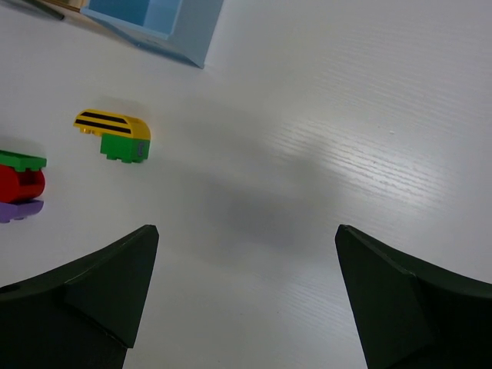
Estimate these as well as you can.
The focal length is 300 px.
**To correct an aim that landed on the small green plastic brick at pixel column 131, row 150 when the purple brick at pixel column 16, row 211 was the target, which way in the image should it move, left or right?**
left

**If a robot asked for the rightmost of the small green plastic brick at pixel column 131, row 150 and the purple brick at pixel column 16, row 211 picked the small green plastic brick at pixel column 131, row 150, did it make a mistake?**
no

